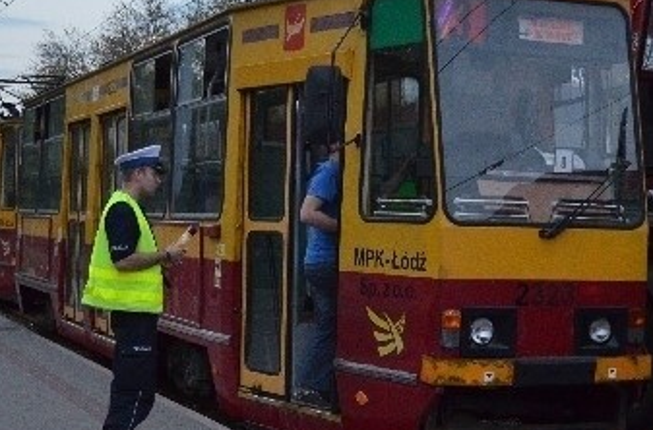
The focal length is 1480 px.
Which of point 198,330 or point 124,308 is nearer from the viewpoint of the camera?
point 124,308

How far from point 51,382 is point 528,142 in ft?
20.2

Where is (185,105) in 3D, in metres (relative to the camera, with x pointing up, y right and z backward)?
(0.87, -1.12, -11.84)

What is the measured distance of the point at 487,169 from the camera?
8.54 meters

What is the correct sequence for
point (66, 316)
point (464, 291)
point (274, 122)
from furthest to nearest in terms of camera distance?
point (66, 316), point (274, 122), point (464, 291)

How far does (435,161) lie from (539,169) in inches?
27.4

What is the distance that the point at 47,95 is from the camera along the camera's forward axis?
18.6 m

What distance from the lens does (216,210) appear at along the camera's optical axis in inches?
424

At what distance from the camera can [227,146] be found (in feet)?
34.6

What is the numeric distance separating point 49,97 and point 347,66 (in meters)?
9.99

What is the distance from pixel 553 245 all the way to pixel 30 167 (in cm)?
1224

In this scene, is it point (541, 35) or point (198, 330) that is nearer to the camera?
point (541, 35)

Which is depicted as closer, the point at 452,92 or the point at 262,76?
the point at 452,92

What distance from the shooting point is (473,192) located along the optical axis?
27.8 feet

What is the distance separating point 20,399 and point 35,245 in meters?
6.64

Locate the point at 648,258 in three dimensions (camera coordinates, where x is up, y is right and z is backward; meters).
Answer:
(-0.29, 2.18, -9.95)

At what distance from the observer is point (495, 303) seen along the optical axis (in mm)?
8369

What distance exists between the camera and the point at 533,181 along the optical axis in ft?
28.5

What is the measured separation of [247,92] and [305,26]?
91 centimetres

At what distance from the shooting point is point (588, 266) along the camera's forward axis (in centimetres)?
870

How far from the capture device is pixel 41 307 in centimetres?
1953

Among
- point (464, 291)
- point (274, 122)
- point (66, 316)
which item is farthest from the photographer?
point (66, 316)

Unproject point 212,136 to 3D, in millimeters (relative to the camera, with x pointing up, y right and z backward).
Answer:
(580, -844, -11046)
